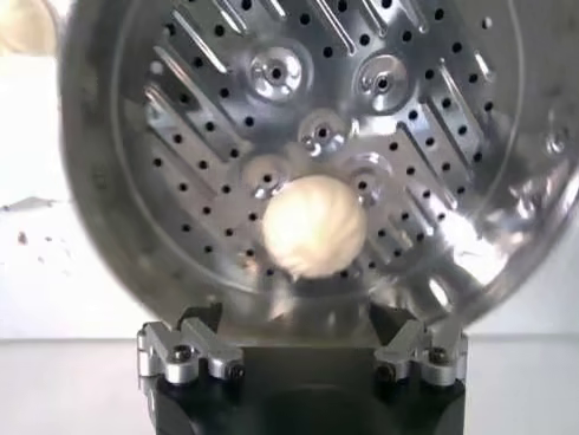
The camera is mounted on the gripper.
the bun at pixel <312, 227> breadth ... 7.6 centimeters
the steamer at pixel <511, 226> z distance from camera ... 26.3 centimeters
